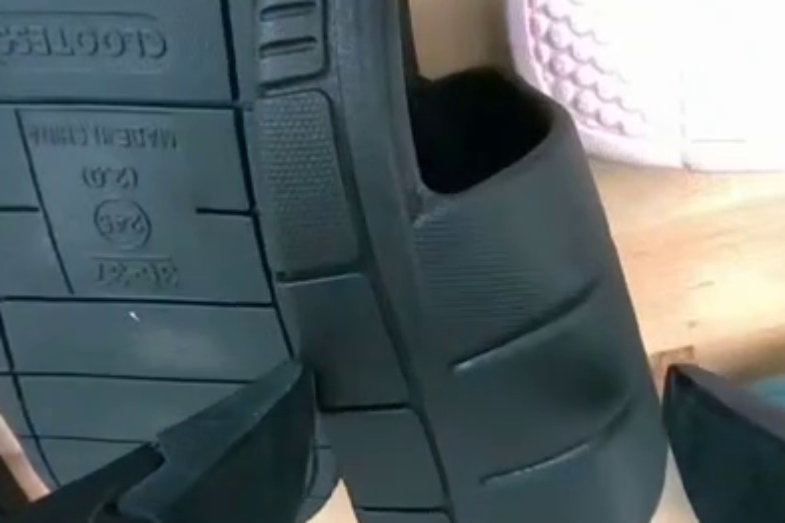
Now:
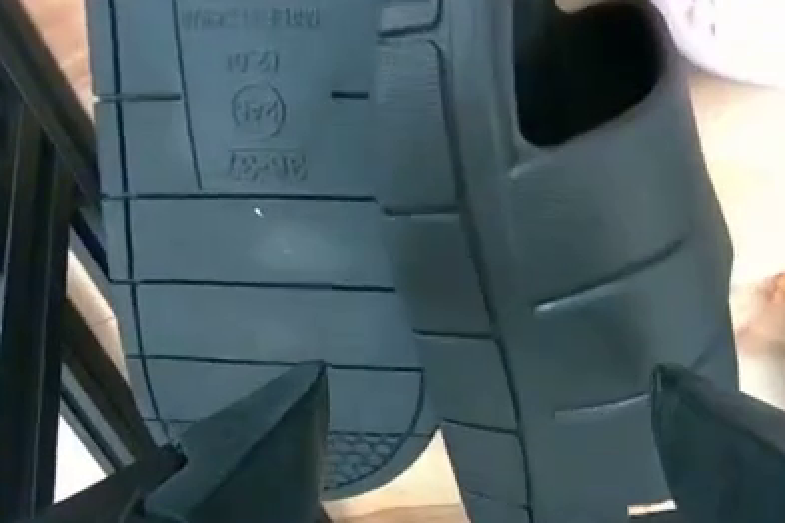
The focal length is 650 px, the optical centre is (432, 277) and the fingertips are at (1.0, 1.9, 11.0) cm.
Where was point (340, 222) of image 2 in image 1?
[218, 324]
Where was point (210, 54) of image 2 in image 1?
[64, 170]
